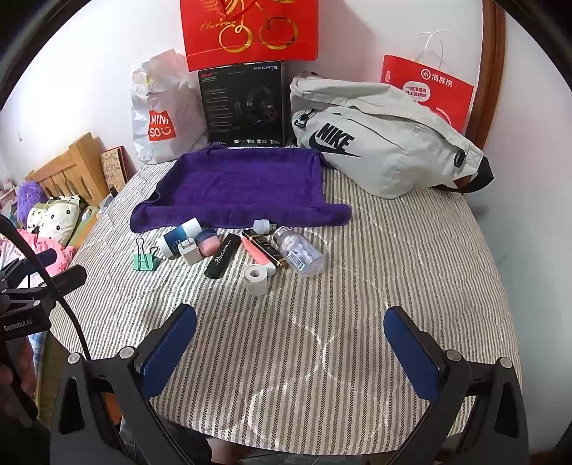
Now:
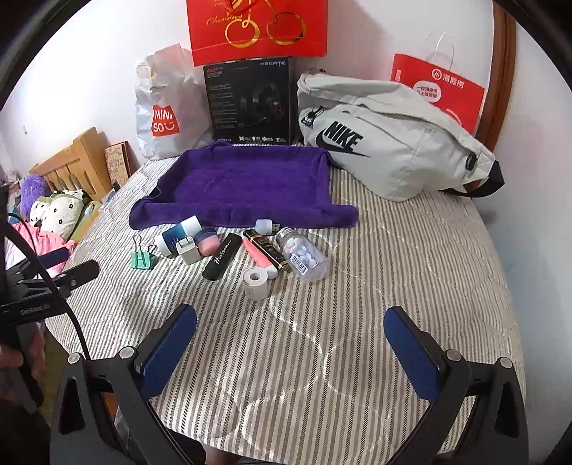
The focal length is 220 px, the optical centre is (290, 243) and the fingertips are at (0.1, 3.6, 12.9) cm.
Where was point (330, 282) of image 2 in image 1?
[326, 277]
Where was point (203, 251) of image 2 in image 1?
[204, 251]
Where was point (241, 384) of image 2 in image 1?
[246, 376]
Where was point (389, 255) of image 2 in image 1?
[382, 250]
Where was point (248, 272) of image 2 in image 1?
[248, 270]
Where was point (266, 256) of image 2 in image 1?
[265, 254]
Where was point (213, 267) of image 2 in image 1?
[214, 266]
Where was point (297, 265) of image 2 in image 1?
[295, 262]
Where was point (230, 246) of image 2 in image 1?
[230, 246]
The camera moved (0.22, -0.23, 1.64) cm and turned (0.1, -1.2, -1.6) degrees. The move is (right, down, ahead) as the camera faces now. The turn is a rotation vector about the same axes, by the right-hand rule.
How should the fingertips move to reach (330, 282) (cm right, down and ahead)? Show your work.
Match in image 1: (326, 277)
Lens distortion: small
With the camera's turn undone = (326, 277) rotated by (-0.1, 1.2, 1.6) degrees = (330, 279)
Disparity in y = 279 - 282 = -3 px, too small to triangulate
Estimated depth ≈ 27.7 cm
Right of the camera ≈ 5.1 cm
Down from the camera ≈ 5.1 cm
From the fingertips = (right, down, depth) - fingertips = (5.1, 5.1, 27.7) - (0.1, 3.6, 12.9) = (5.0, 1.5, 14.8) cm
Would the fingertips close on that exact spot? no
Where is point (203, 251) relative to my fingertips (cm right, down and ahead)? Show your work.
Match in image 1: (204, 251)
Lens distortion: small
With the camera's turn undone = (204, 251) rotated by (-0.1, 1.2, 1.6) degrees = (209, 249)
Disparity in x = 209 - 203 = 6 px, too small to triangulate
Estimated depth ≈ 29.7 cm
Right of the camera ≈ -12.5 cm
Down from the camera ≈ 1.2 cm
From the fingertips = (right, down, depth) - fingertips = (-12.5, 1.2, 29.7) - (0.1, 3.6, 12.9) = (-12.6, -2.4, 16.8) cm
Would the fingertips close on that exact spot? no
